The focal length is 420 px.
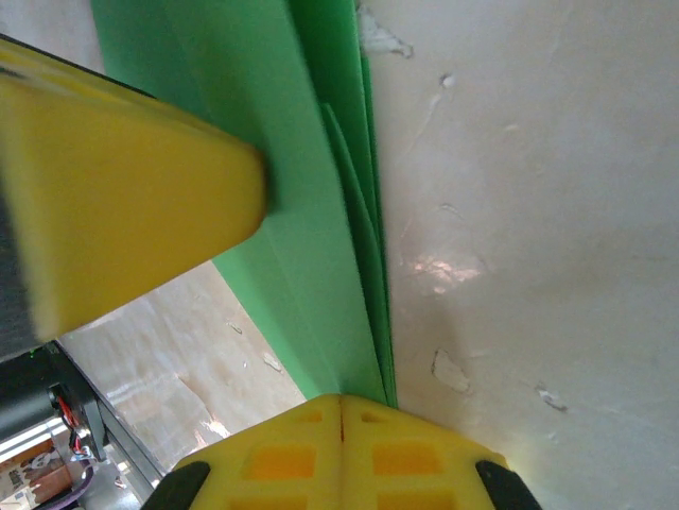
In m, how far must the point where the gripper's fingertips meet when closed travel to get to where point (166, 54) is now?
0.097

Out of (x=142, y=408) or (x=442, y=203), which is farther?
(x=142, y=408)

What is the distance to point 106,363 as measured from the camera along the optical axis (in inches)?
9.80

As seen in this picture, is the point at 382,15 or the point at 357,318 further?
the point at 357,318

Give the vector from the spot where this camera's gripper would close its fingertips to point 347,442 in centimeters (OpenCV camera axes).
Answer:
(0.1, -0.5, -2.4)

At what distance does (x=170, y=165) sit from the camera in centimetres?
6.2

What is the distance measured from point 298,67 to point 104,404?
30.7 cm

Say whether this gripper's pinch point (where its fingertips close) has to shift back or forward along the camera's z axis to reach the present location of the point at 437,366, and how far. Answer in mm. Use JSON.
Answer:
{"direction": "back", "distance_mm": 21}

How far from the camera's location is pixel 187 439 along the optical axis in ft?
0.601

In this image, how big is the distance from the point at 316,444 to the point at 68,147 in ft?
0.186

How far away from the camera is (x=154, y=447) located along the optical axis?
0.751 ft

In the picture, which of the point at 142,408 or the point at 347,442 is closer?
the point at 347,442

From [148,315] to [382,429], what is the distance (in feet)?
0.425

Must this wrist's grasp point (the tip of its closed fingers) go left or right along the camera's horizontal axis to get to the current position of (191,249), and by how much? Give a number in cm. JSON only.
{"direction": "left", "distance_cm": 2.5}

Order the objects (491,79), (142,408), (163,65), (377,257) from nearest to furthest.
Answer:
(491,79) → (377,257) → (163,65) → (142,408)

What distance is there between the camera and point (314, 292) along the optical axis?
0.285 ft

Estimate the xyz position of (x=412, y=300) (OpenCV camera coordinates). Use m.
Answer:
(0.012, 0.007, 0.072)

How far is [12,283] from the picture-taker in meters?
0.052

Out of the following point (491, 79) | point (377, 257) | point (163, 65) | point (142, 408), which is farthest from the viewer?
point (142, 408)

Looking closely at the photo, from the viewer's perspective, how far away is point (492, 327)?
62 millimetres

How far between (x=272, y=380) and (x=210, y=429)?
0.063 meters

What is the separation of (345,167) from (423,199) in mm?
16

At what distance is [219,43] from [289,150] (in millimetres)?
28

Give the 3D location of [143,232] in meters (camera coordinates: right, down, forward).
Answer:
(-0.029, -0.004, 0.061)

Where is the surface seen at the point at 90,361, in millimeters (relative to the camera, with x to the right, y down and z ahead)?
(-171, 70, 284)

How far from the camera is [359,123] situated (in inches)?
2.65

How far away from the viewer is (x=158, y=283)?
0.065 metres
